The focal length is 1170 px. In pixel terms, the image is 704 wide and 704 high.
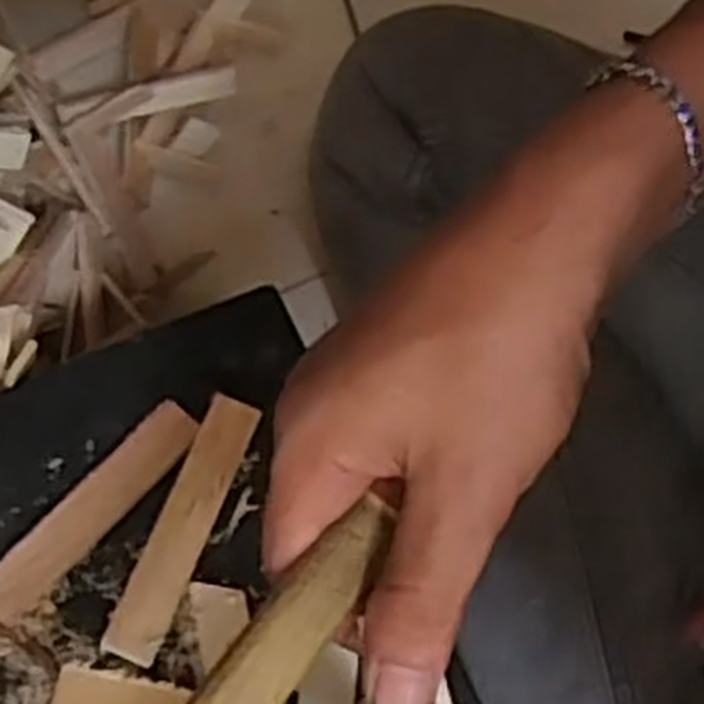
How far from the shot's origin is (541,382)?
0.290m

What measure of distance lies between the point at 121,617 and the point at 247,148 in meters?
0.325

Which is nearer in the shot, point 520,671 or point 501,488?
point 501,488

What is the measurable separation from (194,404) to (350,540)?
0.518ft

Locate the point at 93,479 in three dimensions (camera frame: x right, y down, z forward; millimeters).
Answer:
(-95, 46, 426)

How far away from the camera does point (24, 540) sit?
1.368 ft

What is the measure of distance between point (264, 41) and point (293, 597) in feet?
1.480

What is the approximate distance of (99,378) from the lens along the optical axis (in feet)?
1.492

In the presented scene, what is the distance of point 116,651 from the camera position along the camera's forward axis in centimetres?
40.3

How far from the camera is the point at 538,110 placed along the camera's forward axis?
1.695 feet

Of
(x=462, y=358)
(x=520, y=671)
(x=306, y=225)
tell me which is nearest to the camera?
(x=462, y=358)

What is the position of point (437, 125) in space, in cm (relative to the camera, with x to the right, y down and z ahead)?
(3.8, -10.1, 51.7)

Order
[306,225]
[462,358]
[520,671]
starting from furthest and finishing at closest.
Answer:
1. [306,225]
2. [520,671]
3. [462,358]

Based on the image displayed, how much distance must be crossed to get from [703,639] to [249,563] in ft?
0.594

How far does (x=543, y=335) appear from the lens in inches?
11.33

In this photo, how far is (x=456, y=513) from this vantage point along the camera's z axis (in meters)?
0.291

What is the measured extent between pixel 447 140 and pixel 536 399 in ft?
0.820

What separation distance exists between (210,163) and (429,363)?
389 mm

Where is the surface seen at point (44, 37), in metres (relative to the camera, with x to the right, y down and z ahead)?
(-0.183, -0.188, 0.675)

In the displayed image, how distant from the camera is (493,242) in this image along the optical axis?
0.289m

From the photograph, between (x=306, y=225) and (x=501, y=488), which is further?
(x=306, y=225)

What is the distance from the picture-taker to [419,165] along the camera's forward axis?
20.40 inches
